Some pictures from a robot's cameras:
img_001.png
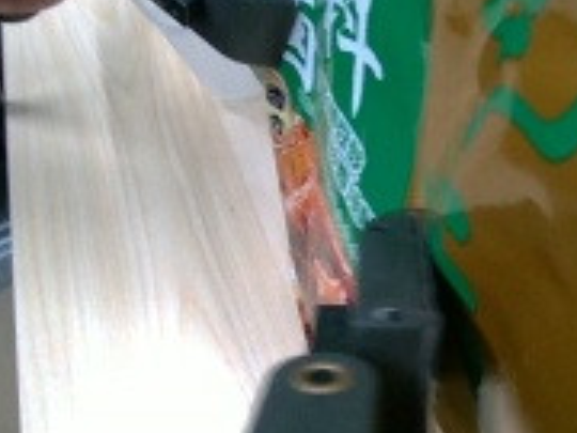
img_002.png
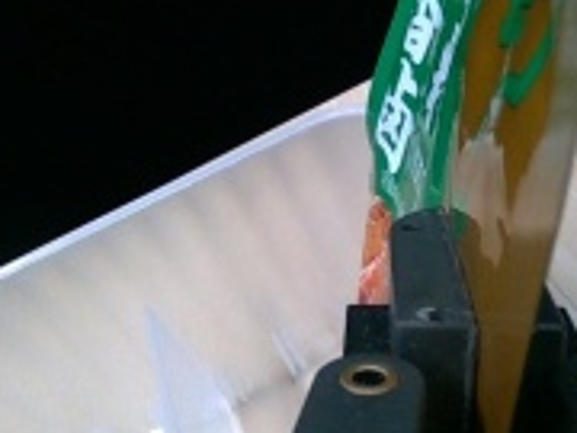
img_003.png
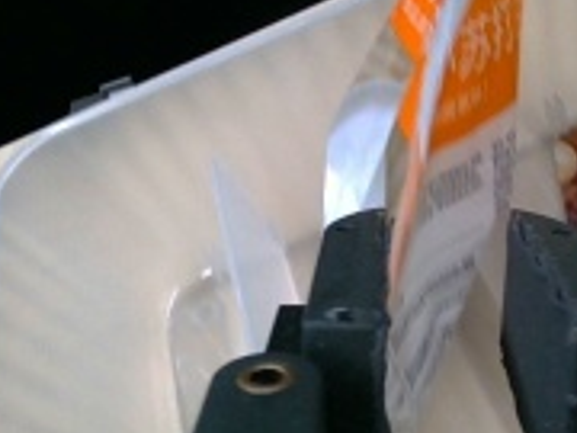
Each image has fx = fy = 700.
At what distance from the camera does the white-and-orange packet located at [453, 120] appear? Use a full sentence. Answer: Measured from the camera, the white-and-orange packet located at [453, 120] is 16.6 centimeters away.
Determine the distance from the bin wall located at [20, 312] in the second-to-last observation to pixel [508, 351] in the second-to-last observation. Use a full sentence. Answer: The bin wall located at [20, 312] in the second-to-last observation and pixel [508, 351] in the second-to-last observation are 18.8 centimeters apart.
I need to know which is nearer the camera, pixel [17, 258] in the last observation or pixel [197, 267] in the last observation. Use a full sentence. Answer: Out of pixel [17, 258] in the last observation and pixel [197, 267] in the last observation, closest to the camera is pixel [17, 258] in the last observation.
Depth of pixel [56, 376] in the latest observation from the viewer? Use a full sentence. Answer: The distance from the camera to pixel [56, 376] in the latest observation is 21.8 centimeters.
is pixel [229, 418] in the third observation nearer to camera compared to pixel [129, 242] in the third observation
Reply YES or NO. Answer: YES.
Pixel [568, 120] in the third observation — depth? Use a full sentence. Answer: Pixel [568, 120] in the third observation has a depth from the camera of 27.7 centimeters.
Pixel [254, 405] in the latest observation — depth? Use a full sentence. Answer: The camera depth at pixel [254, 405] in the latest observation is 6.7 centimeters.
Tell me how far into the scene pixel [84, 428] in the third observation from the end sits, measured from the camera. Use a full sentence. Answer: Seen from the camera, pixel [84, 428] in the third observation from the end lies at a depth of 25.1 centimeters.
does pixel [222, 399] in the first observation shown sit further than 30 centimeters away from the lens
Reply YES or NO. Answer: NO.
